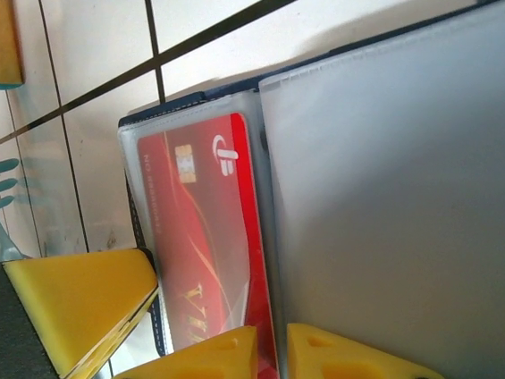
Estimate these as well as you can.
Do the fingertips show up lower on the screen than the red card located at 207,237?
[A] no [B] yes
[B]
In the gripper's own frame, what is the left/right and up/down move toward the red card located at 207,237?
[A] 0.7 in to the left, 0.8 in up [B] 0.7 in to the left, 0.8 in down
[A]
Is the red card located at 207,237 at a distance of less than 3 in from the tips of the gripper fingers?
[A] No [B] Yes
[B]
